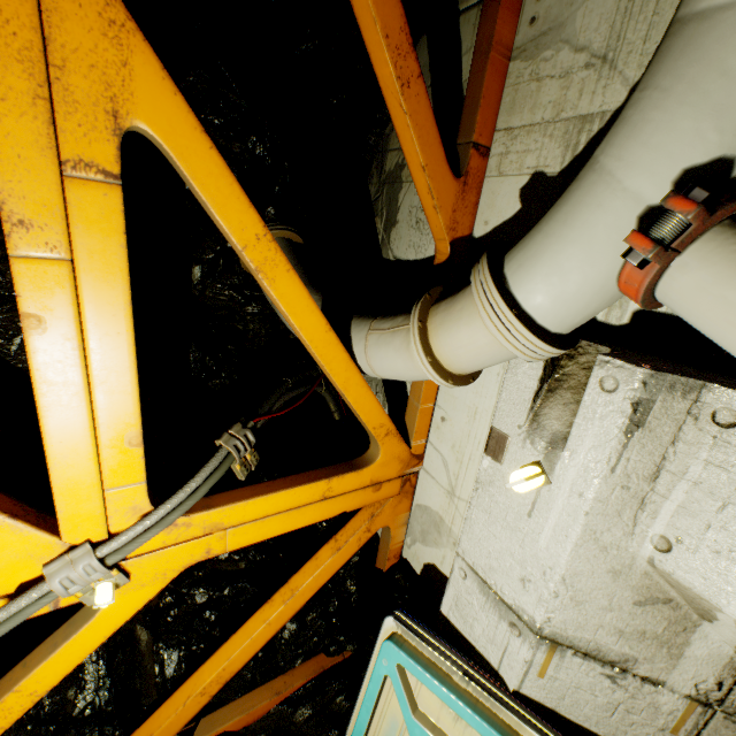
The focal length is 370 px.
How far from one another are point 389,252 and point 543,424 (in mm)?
2279

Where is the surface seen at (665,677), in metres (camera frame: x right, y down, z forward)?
(1.50, 1.56, 1.85)

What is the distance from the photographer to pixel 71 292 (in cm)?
160

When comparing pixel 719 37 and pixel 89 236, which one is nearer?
pixel 719 37

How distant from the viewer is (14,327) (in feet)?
9.23

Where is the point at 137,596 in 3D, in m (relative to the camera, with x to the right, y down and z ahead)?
(-1.44, 1.42, 2.29)

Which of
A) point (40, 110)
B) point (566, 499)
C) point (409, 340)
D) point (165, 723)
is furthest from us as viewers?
point (165, 723)

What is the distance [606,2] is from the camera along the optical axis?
189cm

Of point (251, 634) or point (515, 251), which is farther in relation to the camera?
point (251, 634)

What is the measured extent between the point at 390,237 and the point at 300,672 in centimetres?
438

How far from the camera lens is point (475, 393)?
281cm

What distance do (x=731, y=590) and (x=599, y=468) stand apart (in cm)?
60

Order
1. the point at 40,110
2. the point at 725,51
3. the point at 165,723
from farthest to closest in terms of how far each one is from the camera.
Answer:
1. the point at 165,723
2. the point at 40,110
3. the point at 725,51

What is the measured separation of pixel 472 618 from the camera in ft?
7.98

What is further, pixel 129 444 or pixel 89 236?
pixel 129 444

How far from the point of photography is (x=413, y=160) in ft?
7.68

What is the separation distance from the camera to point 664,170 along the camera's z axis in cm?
122

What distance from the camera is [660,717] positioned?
1.92 m

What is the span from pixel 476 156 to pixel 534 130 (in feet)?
1.21

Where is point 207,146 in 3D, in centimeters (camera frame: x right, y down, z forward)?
(-73, -101, 167)

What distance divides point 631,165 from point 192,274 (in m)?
3.41

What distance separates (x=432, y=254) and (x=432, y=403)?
125cm

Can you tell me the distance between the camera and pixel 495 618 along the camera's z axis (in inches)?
89.4
